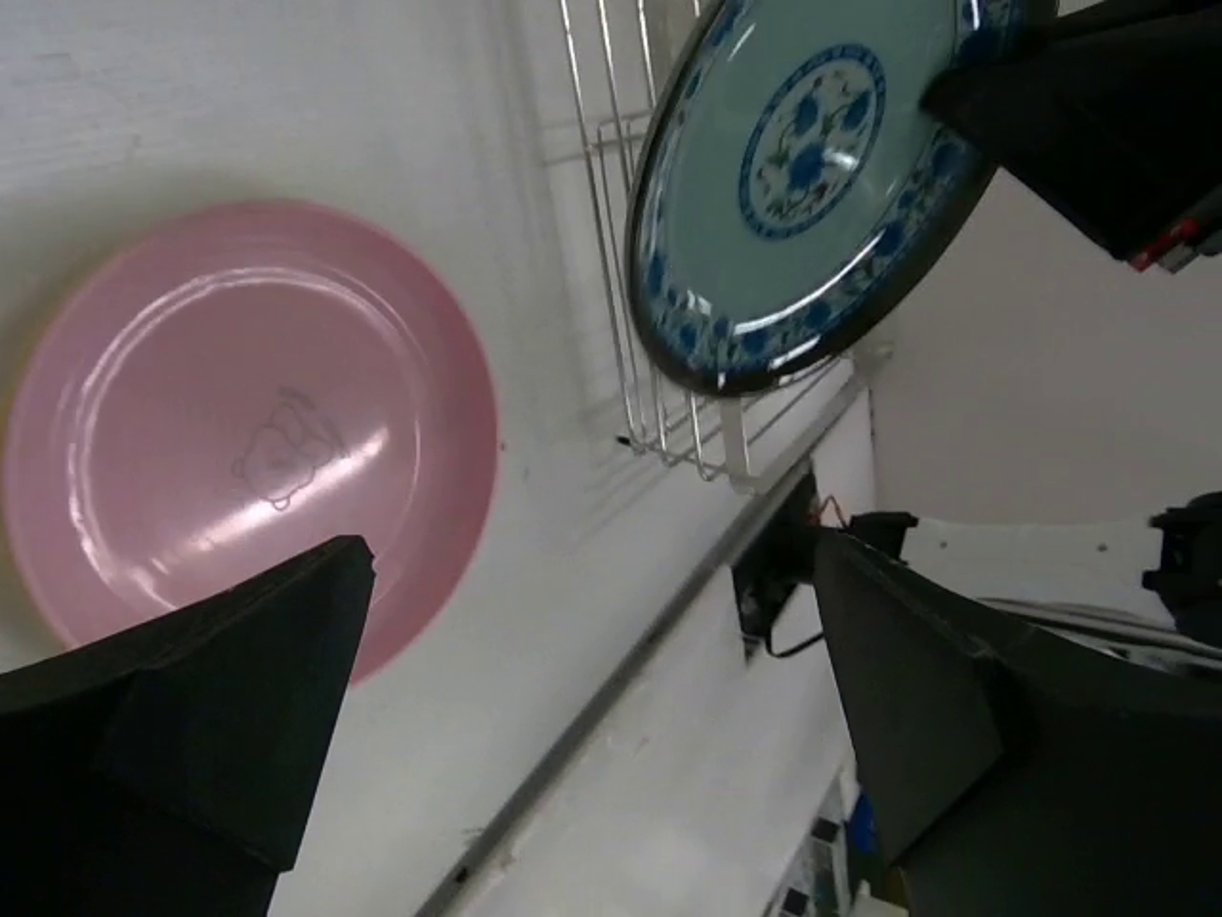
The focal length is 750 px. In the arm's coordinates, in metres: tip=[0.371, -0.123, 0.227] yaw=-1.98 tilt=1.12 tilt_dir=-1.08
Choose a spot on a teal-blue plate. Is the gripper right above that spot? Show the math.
Teal-blue plate: at (799, 191)
Going straight down, the gripper lands at: (172, 481)
Error right in the picture ≈ 0.094 m
Error up in the picture ≈ 0.088 m
Picture right, in the arm's axes = (cos(yaw), sin(yaw)) = (cos(-1.98), sin(-1.98)) = (-0.398, -0.917)
Picture up, in the arm's axes = (-sin(yaw), cos(yaw)) = (0.917, -0.398)
Move = error right * picture right + error up * picture up = 0.094 * (-0.398, -0.917) + 0.088 * (0.917, -0.398) = (0.043, -0.121) m
New position = tip + move = (0.371, -0.123) + (0.043, -0.121) = (0.414, -0.244) m
Distance to move = sqrt(0.043^2 + (-0.121)^2) = 0.128 m
Lined up (within 0.02 m)? 0.128 >= 0.02, so no
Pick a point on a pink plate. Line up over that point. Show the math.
Pink plate: at (260, 386)
Going straight down, the gripper lands at: (172, 481)
Error right in the picture ≈ 0.035 m
Error up in the picture ≈ 0.034 m
Picture right, in the arm's axes = (cos(yaw), sin(yaw)) = (cos(-1.98), sin(-1.98)) = (-0.398, -0.917)
Picture up, in the arm's axes = (-sin(yaw), cos(yaw)) = (0.917, -0.398)
Move = error right * picture right + error up * picture up = 0.035 * (-0.398, -0.917) + 0.034 * (0.917, -0.398) = (0.017, -0.046) m
New position = tip + move = (0.371, -0.123) + (0.017, -0.046) = (0.388, -0.169) m
Distance to move = sqrt(0.017^2 + (-0.046)^2) = 0.049 m
Lined up before the move (within 0.02 m)? 0.049 >= 0.02, so no
